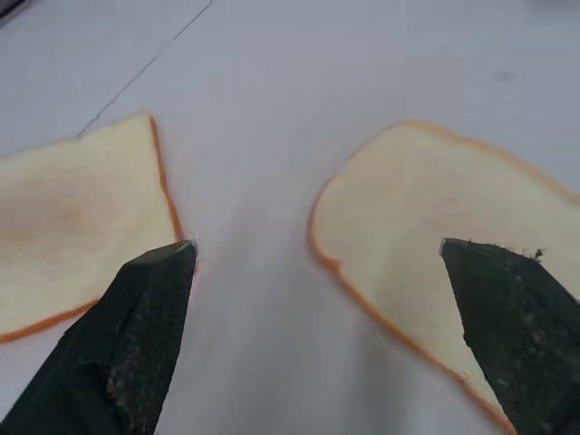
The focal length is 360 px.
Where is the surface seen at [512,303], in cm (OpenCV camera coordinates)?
(4.4, 1.6, 6.9)

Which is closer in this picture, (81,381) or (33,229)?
(81,381)

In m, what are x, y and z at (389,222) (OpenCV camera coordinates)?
(0.047, 0.001, 0.171)

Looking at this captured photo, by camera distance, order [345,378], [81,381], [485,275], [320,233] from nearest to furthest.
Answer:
1. [81,381]
2. [485,275]
3. [345,378]
4. [320,233]

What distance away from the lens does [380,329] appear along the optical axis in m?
0.15

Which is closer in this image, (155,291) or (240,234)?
(155,291)

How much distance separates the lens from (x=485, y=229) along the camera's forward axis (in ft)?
0.54

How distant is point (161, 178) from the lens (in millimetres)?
194

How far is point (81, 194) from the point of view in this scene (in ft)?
0.61

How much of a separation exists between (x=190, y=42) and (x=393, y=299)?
23.4cm

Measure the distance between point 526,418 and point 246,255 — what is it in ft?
0.42

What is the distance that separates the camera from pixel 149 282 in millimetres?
70

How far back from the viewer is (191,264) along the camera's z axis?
9.8cm

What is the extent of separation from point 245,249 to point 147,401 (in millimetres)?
112

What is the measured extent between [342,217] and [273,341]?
66 millimetres

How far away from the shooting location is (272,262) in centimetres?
17.2

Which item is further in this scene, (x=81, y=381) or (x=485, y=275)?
(x=485, y=275)

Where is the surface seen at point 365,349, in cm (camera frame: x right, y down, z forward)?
(3.1, 5.3, 14.6)

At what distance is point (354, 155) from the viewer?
196 mm

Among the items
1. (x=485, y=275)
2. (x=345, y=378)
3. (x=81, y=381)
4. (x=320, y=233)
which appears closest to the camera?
(x=81, y=381)

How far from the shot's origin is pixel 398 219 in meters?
0.17

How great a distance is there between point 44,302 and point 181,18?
0.767 feet

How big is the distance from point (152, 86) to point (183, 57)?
0.03 meters
